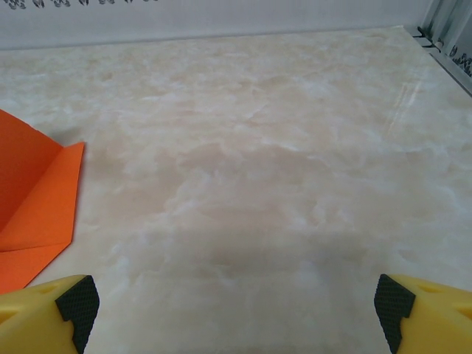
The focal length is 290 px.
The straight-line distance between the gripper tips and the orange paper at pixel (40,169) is 8.3 in.
